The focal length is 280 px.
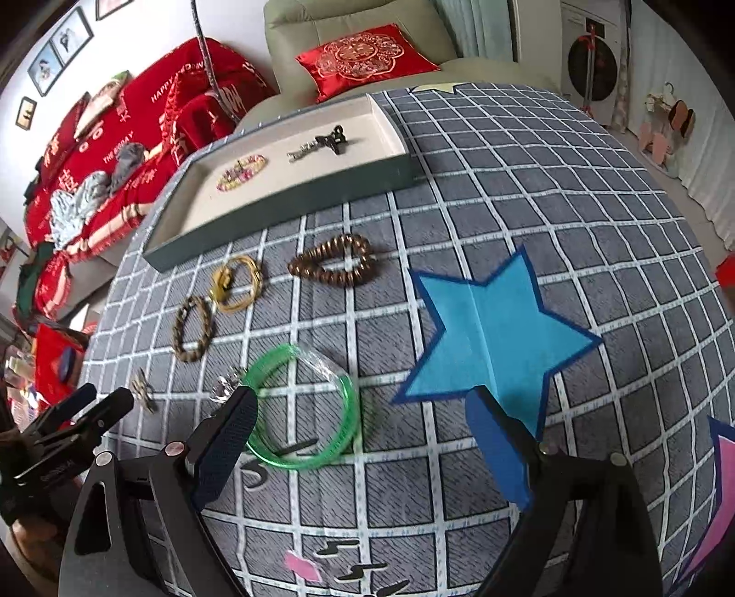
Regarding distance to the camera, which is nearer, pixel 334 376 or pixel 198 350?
pixel 334 376

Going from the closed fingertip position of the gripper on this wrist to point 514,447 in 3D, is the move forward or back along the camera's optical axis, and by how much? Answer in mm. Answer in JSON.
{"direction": "back", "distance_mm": 61}

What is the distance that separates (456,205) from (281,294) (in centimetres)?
15.3

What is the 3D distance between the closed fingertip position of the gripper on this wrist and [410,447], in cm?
4.2

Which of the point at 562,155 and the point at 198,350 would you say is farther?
the point at 562,155

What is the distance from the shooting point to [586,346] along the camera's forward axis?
0.430 ft

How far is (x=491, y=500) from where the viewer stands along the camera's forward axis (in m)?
0.11

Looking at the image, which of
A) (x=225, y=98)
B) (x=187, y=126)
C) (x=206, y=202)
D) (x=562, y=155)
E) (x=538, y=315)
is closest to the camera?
(x=538, y=315)

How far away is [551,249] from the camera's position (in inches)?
6.57

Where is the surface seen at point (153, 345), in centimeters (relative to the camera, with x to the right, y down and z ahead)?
(-19.7, 3.0, 21.6)

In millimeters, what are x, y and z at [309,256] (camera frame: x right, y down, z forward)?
(-37, -41, 202)

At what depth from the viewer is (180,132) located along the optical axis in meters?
0.66

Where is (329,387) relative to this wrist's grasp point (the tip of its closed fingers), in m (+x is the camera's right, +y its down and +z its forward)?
(-0.019, 0.007, 0.031)

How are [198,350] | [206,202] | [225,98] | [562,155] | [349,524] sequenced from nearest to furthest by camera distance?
[349,524], [198,350], [562,155], [206,202], [225,98]

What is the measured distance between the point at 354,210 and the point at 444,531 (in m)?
0.24

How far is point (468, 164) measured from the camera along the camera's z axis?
0.751 feet

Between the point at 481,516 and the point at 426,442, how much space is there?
52 millimetres

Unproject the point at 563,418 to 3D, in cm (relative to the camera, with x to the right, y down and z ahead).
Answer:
(11.2, 5.8, 11.8)

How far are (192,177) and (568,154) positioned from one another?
50.5cm

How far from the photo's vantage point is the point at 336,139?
0.28 metres

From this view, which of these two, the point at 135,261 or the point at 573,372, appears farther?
the point at 135,261

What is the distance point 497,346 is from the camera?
0.485 feet

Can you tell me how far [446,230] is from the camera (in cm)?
19.5

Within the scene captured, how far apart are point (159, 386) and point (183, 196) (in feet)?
0.89

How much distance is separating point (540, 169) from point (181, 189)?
44.5cm

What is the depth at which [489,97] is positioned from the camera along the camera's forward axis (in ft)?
1.01

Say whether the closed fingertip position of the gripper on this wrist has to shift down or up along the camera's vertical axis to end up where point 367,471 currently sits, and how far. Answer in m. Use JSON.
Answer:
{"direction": "down", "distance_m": 0.046}
